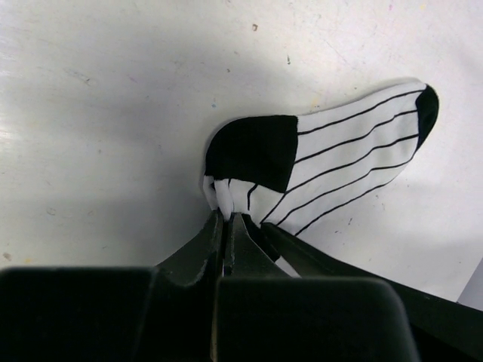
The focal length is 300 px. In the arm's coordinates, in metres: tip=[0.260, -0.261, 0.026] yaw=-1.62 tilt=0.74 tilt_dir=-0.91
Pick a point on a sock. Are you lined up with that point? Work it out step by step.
Sock: at (282, 170)
Spot straight below the gripper: (214, 206)
Error right in the picture ≈ 0.044 m
Error up in the picture ≈ 0.012 m
Picture right, in the arm's axes = (cos(yaw), sin(yaw)) = (cos(-1.62), sin(-1.62)) = (-0.049, -0.999)
Picture up, in the arm's axes = (-sin(yaw), cos(yaw)) = (0.999, -0.049)
Move = error right × picture right + error up × picture up = 0.044 × (-0.049, -0.999) + 0.012 × (0.999, -0.049) = (0.010, -0.045) m
Target = tip + move = (0.260, -0.261) + (0.010, -0.045) = (0.270, -0.306) m
Length of the move = √(0.010² + (-0.045)²) = 0.046 m
Lined up (within 0.02 m)? 0.046 ≥ 0.02, so no
